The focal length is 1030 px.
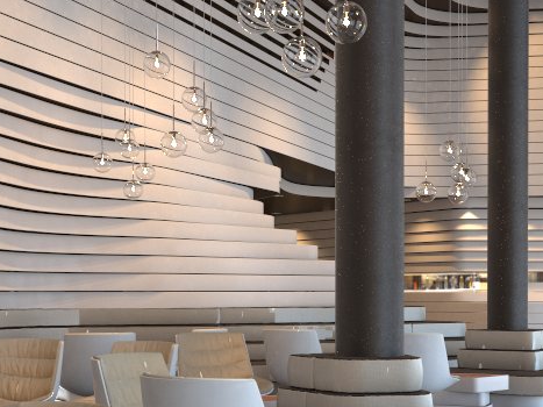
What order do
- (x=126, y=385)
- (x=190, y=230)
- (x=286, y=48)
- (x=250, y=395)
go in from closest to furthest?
(x=250, y=395), (x=286, y=48), (x=126, y=385), (x=190, y=230)

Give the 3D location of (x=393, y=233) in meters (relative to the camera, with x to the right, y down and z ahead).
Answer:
(0.65, 0.16, 5.47)

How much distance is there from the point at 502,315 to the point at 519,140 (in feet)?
5.36

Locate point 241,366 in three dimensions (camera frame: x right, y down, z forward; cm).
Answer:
(-23, 123, 763)

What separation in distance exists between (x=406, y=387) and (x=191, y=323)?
5415 mm

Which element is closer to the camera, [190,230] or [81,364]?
[81,364]

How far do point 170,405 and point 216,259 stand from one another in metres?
7.28

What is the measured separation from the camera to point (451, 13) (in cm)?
1751

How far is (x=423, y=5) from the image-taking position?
17.1m

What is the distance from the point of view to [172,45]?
35.5 ft

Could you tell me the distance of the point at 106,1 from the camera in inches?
381

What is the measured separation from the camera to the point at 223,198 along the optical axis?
11.5 meters

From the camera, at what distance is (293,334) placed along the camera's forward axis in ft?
27.4

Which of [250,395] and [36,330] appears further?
[36,330]

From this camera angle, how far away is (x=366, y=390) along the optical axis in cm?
518

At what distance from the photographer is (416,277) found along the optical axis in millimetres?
19333

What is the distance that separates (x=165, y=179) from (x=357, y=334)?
5.47 m

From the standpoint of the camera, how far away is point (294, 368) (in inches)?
217

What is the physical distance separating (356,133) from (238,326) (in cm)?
524

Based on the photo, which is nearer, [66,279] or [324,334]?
[66,279]

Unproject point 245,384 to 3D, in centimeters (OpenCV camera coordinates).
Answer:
(-9, 61, 343)

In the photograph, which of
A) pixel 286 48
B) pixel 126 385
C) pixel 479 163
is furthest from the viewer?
pixel 479 163

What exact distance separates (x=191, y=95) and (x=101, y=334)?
1.99 meters
